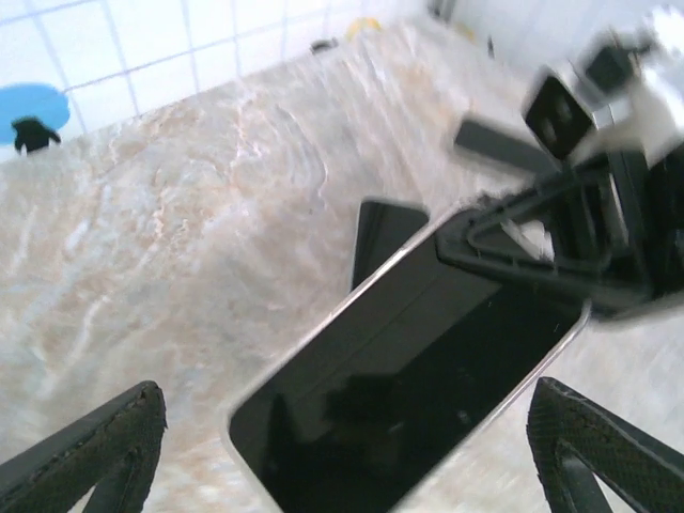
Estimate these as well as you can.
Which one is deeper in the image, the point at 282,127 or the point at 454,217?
point at 282,127

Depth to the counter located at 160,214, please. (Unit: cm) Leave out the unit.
39.4

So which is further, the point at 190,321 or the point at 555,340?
point at 190,321

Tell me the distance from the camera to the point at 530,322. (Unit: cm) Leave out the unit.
16.9

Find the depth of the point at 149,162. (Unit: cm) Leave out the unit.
42.9

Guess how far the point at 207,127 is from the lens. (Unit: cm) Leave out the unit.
46.7

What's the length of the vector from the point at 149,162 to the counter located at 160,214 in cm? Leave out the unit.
7.2

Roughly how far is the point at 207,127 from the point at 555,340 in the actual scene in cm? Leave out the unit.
42.1

